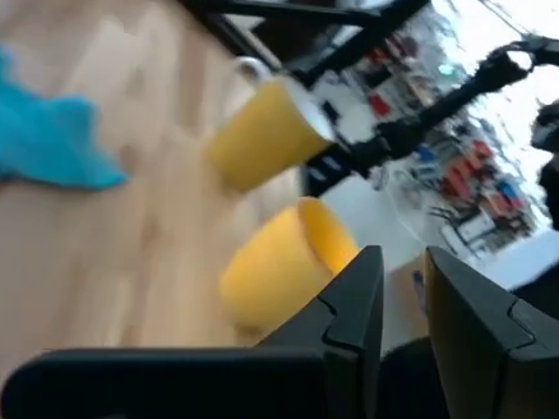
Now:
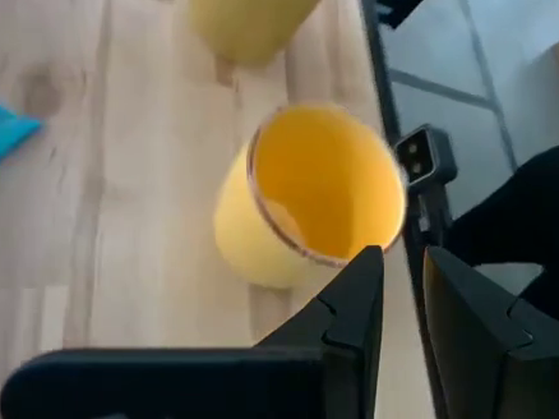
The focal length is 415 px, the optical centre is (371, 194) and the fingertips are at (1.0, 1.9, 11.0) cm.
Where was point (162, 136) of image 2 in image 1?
[188, 214]
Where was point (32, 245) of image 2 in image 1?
[115, 248]
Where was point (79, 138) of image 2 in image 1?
[144, 195]
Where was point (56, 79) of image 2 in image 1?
[137, 156]
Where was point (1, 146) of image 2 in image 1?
[109, 180]
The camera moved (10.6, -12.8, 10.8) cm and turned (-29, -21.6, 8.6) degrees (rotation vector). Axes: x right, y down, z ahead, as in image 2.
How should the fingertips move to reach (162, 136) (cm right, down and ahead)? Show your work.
Match in image 1: (188, 214)
Lens distortion: small
Without the rotation = (188, 214) rotated by (29, 21.6, -8.6) degrees = (338, 13)
Shift in x = 338 - 162 = 176 px
Pixels from centre = 338 - 371 = -33 px
Depth = (focal length * move right - pixels from centre * move ahead) / shift = (415 * 10.6 - (-33) * 10.8) / 176 = (4399 - (-356.4)) / 176 = 4755.4 / 176 = 27.0 cm
Right of the camera: about -13.7 cm
Down from the camera: about -3.9 cm
From the fingertips = (right, down, depth) - fingertips = (-13.7, -3.9, 27.0) - (1.0, 1.9, 11.0) = (-14.7, -5.8, 16.0) cm
If I closed now, would that point be between the fingertips? no
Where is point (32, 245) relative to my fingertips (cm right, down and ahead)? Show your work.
Match in image 1: (115, 248)
Lens distortion: small
Without the rotation = (115, 248) rotated by (29, 21.6, -8.6) degrees = (287, 60)
Shift in x = 287 - 32 = 255 px
Pixels from centre = 287 - 371 = -84 px
Depth = (focal length * move right - pixels from centre * move ahead) / shift = (415 * 10.6 - (-84) * 10.8) / 255 = (4399 - (-907.2)) / 255 = 5306.2 / 255 = 20.8 cm
Right of the camera: about -17.3 cm
Down from the camera: about 2.6 cm
From the fingertips = (right, down, depth) - fingertips = (-17.3, 2.6, 20.8) - (1.0, 1.9, 11.0) = (-18.3, 0.7, 9.8) cm
If I closed now, would that point be between the fingertips? no
